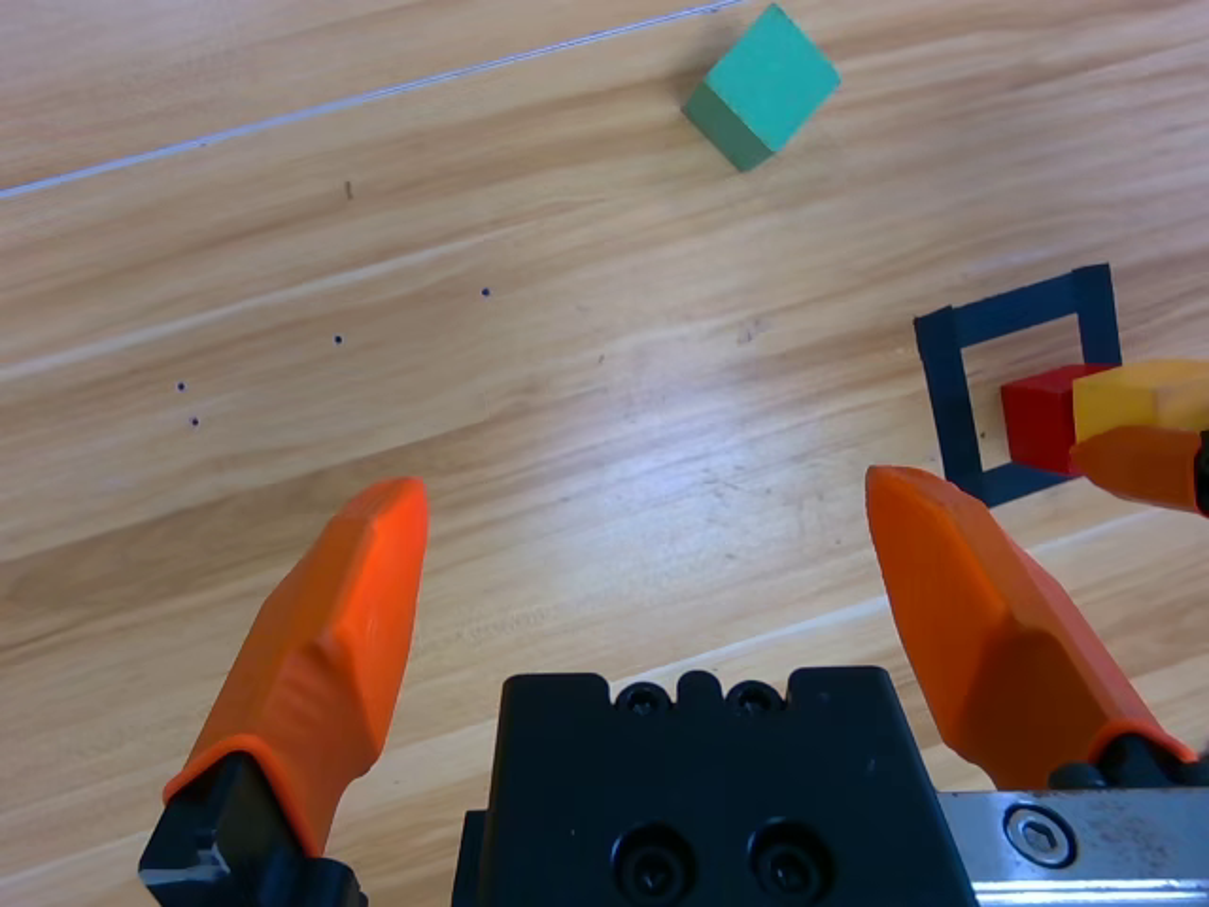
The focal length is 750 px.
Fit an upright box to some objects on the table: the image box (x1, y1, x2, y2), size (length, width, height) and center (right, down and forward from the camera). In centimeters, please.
green cube: [684, 6, 841, 170], [4.6, 3.9, 4.1], [6.2, -14.6, 30.6] cm

